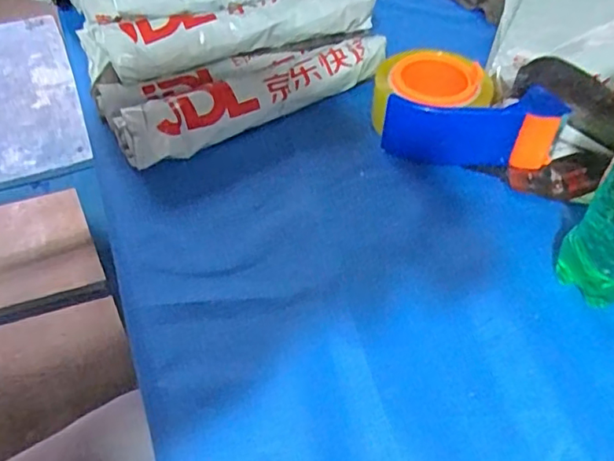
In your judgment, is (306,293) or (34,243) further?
(34,243)

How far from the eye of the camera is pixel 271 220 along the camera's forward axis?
1.530 feet

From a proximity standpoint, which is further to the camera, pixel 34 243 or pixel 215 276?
pixel 34 243

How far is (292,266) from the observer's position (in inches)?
17.17

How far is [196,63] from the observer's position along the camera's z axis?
0.53 m

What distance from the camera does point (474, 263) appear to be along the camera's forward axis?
442 millimetres

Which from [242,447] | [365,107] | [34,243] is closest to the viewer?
[242,447]

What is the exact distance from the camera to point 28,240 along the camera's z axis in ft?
4.08

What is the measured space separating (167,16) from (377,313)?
12.84 inches

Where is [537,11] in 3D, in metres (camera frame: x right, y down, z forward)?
(0.249, -0.237, 0.620)

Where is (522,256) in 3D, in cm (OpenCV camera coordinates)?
(16.8, 2.1, 44.7)

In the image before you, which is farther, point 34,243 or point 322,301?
point 34,243

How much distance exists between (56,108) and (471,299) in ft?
2.34

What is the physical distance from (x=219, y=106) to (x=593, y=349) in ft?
1.14

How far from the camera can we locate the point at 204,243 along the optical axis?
17.71 inches

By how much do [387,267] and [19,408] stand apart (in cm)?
88.9

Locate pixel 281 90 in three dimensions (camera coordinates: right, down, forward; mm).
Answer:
(-24, -127, 521)

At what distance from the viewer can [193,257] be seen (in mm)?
440

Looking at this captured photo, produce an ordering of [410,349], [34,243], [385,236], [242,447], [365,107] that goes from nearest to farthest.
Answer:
[242,447] < [410,349] < [385,236] < [365,107] < [34,243]

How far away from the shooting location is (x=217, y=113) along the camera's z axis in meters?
0.50

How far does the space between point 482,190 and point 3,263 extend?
1.08 meters

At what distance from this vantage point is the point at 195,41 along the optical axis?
1.698 feet

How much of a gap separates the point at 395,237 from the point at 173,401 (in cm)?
20.9
